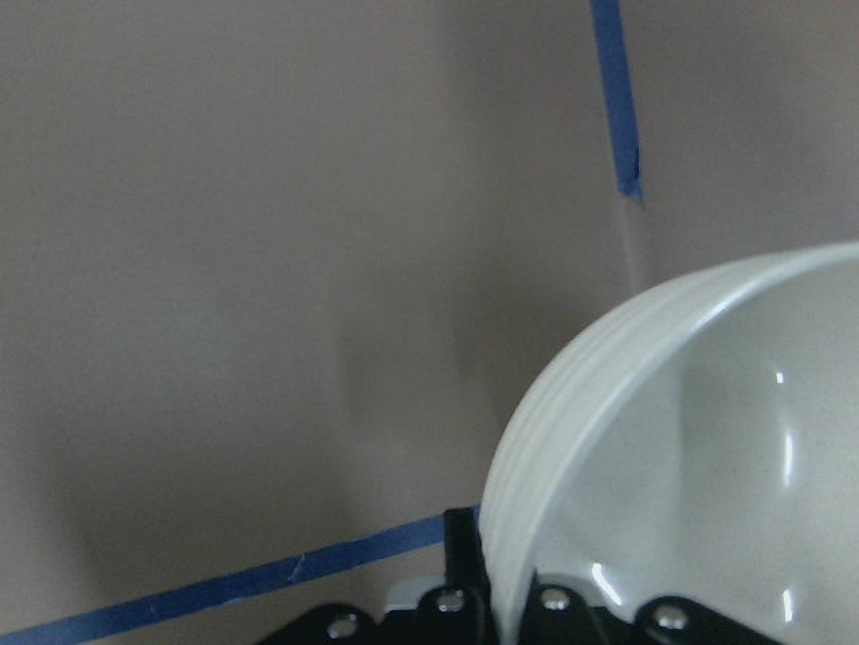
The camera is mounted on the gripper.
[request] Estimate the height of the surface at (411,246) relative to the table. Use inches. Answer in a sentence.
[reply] It's 0.0 in up.
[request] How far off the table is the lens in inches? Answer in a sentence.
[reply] It's 8.2 in up.
